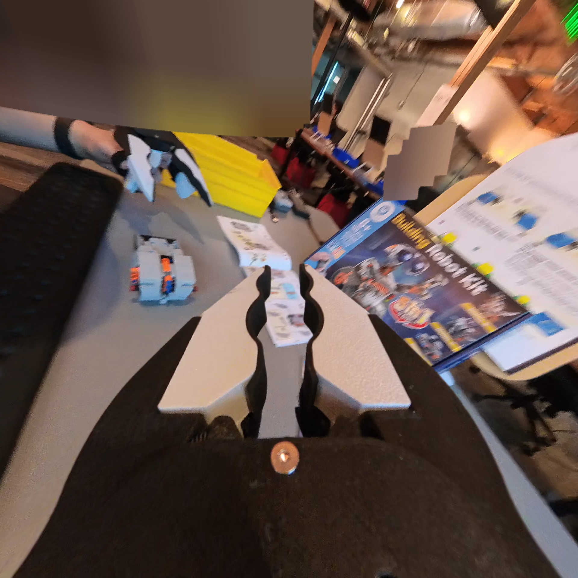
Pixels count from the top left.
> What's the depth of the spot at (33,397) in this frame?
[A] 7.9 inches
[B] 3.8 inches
[A] 7.9 inches
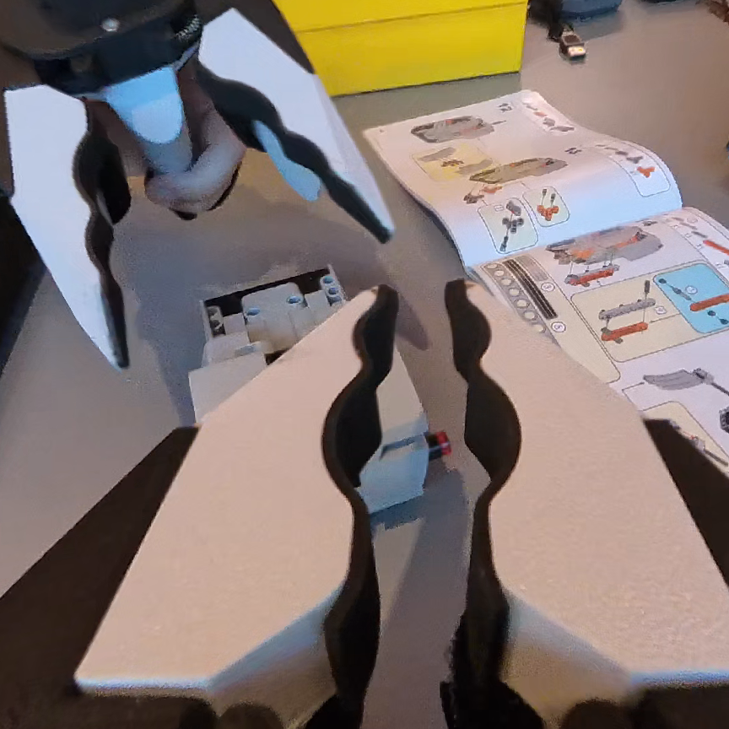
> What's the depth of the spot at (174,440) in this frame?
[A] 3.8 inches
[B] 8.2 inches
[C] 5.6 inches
[A] 3.8 inches
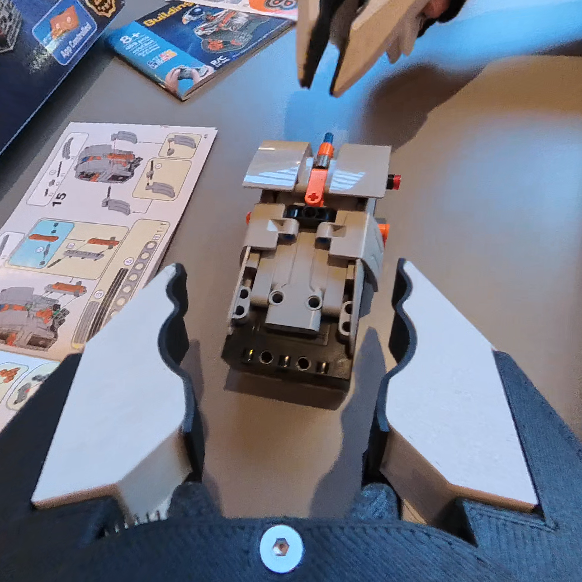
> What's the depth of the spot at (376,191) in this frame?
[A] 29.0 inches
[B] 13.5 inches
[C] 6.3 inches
[C] 6.3 inches
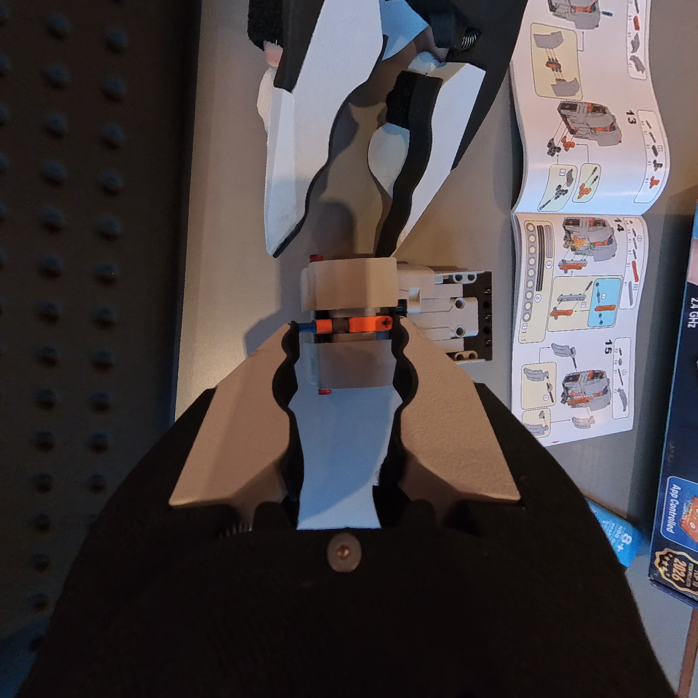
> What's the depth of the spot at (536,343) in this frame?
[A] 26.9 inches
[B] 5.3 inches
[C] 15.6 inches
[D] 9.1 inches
[D] 9.1 inches
